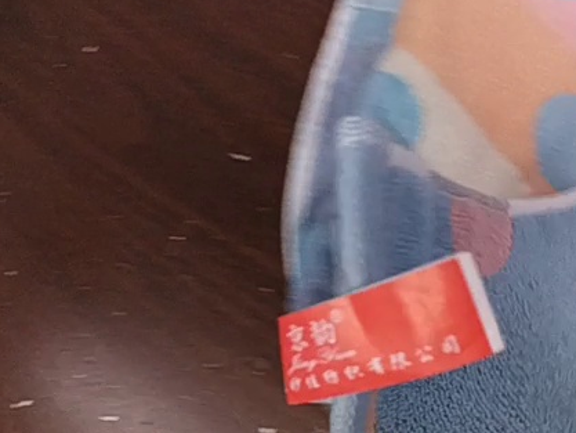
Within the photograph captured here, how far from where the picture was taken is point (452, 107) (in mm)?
174

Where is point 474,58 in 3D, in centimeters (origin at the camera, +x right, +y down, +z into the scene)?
(7.6, -6.5, 17.4)

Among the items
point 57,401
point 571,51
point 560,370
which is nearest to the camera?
point 560,370

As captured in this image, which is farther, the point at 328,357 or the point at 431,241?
the point at 431,241

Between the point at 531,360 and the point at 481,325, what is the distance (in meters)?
0.09

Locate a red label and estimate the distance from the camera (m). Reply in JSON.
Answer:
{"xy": [392, 347], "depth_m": 0.081}

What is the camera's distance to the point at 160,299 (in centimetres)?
19.7

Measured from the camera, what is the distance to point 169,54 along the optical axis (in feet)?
0.76

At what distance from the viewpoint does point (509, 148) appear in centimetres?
16.7

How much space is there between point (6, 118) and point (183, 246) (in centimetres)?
15.0

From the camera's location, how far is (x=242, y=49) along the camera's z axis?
22.4cm

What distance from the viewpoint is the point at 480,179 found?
16.7 cm

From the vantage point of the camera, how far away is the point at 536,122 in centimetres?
16.6

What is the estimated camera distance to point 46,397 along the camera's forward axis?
19.5 cm

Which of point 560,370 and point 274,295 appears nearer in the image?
point 560,370

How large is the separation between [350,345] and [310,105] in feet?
0.46

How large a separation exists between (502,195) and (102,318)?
17.7 cm

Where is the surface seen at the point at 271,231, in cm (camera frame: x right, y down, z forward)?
(-0.7, 0.6, 19.6)
